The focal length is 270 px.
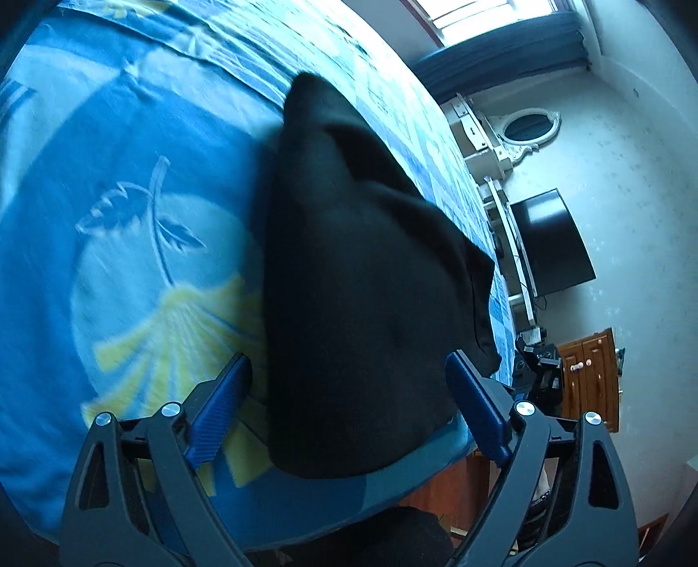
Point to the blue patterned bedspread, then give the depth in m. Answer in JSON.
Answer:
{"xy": [131, 196], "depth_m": 0.088}

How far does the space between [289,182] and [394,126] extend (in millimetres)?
394

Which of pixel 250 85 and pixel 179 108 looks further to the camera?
pixel 250 85

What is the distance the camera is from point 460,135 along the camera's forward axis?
2170mm

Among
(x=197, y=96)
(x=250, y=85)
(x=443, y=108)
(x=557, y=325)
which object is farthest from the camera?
(x=443, y=108)

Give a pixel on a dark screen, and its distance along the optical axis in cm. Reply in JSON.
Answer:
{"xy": [554, 244], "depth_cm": 153.7}

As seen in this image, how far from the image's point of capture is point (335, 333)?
0.11 meters

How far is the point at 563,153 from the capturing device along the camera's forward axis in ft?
5.74

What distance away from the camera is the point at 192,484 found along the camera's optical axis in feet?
0.13

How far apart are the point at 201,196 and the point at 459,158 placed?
1.23 m

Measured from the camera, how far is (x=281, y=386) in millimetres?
101

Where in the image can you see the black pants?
(362, 279)

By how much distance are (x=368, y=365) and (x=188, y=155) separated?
142 mm

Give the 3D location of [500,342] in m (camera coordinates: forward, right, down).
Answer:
(0.584, 0.378, 0.151)

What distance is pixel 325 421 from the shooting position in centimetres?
9.5

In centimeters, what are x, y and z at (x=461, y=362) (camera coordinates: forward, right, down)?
(9.9, 4.6, 3.3)

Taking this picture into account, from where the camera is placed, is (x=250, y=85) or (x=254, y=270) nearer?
(x=254, y=270)

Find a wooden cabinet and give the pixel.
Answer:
(589, 375)

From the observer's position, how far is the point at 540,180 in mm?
1888

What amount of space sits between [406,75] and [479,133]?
1545 mm

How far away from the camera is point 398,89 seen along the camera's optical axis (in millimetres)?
598
